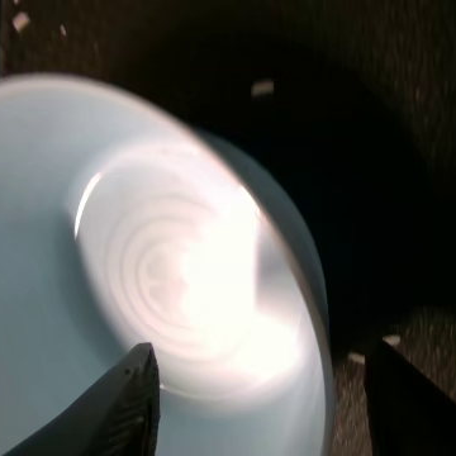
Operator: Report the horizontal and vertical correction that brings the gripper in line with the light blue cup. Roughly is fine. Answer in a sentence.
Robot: That's 66 mm to the left and 26 mm up.
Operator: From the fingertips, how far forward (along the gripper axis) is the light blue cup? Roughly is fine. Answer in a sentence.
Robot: The light blue cup is 53 mm ahead.
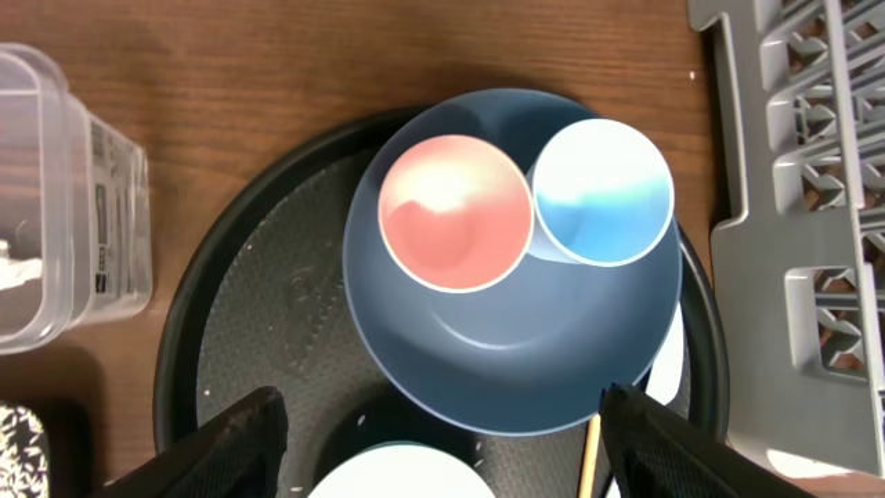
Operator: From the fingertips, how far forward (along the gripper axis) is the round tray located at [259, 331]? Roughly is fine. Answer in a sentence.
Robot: The round tray located at [259, 331] is 161 mm ahead.
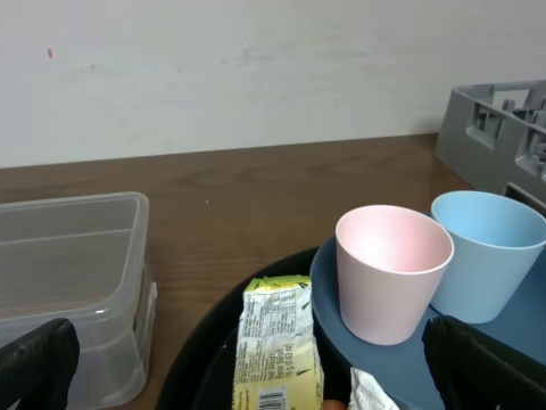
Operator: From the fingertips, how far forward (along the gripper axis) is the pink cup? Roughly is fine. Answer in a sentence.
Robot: The pink cup is 171 mm ahead.
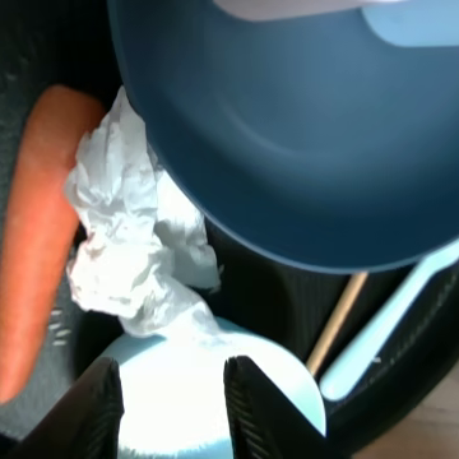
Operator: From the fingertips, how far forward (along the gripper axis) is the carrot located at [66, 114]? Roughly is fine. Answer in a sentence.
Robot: The carrot is 78 mm ahead.
